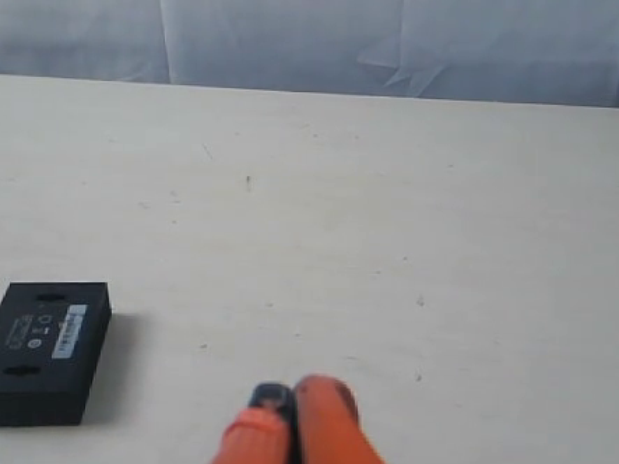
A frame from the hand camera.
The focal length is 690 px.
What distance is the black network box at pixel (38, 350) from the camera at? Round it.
Its depth is about 0.34m.
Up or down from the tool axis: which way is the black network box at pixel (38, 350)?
You'd move down.
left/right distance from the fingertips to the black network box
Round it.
Estimate: 0.12m to the left.
